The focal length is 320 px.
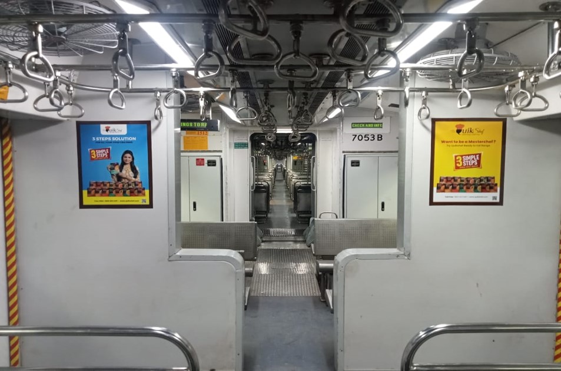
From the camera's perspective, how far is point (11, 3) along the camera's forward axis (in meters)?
1.66

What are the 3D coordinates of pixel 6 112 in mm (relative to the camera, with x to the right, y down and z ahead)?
(-2302, -610, 2711)

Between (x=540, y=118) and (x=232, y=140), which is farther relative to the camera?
(x=232, y=140)

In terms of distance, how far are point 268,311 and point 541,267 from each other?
3.28 metres

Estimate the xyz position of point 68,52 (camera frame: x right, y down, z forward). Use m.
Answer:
(-1.51, -0.95, 2.31)

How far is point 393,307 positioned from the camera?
309 centimetres

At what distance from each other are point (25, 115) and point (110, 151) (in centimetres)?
70

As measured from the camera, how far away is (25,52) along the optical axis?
2.56m

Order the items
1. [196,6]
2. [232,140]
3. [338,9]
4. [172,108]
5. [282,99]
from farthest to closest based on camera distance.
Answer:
[232,140] → [282,99] → [172,108] → [196,6] → [338,9]

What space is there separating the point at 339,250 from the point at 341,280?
7.67ft

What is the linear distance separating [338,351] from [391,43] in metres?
2.82

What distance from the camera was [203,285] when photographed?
9.89 ft

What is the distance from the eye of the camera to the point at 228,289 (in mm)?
3020

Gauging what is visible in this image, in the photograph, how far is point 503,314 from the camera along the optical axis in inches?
123

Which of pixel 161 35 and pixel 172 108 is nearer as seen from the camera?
pixel 161 35

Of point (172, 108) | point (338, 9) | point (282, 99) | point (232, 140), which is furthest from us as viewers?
point (232, 140)

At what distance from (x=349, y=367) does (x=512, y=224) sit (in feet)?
6.79

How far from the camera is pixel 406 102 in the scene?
296cm

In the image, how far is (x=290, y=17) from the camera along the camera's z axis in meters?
1.50

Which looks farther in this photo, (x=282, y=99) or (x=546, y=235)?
(x=282, y=99)

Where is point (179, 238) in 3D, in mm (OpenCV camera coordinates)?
(-991, 524, 3180)

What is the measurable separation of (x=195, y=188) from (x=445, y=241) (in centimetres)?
520

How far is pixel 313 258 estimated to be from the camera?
6.98 metres
